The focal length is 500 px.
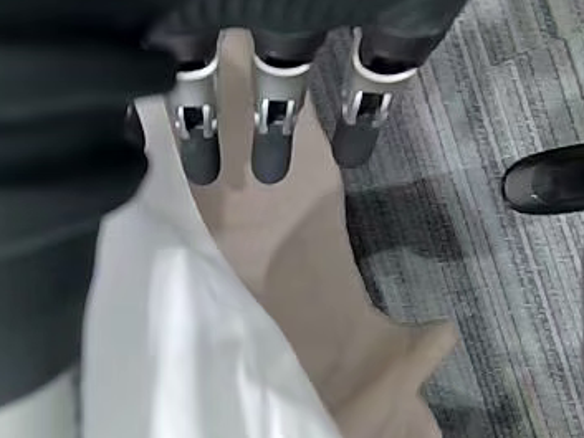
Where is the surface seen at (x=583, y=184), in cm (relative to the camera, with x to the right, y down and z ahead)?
(28.1, -3.3, 55.3)

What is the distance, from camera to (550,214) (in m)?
0.593

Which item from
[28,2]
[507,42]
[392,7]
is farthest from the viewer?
[507,42]

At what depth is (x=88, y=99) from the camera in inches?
2.09

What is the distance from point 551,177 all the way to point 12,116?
0.599 m

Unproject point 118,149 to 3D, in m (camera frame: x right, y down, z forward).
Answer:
(-0.021, -0.009, 0.060)

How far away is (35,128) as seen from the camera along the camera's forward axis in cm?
5.0

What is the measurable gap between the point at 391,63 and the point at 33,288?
0.330 feet

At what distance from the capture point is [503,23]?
598 millimetres

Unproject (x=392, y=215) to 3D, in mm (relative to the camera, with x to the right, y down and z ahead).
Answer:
(120, -3, 646)

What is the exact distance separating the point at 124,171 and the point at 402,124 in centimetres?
60.1

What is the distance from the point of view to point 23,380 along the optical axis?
0.058 m

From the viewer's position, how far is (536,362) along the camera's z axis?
623 mm

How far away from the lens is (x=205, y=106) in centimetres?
14.3

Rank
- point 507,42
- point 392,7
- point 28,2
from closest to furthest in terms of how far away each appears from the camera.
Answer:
point 28,2
point 392,7
point 507,42

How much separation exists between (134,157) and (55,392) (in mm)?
34

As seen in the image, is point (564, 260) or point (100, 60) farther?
point (564, 260)

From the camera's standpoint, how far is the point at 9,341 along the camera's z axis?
0.055 metres

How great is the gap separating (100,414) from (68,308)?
0.109 meters

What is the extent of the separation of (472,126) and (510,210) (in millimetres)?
104

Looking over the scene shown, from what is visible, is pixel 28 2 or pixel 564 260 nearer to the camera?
pixel 28 2

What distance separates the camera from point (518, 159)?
0.608 meters

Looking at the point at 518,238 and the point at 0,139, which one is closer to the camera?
the point at 0,139
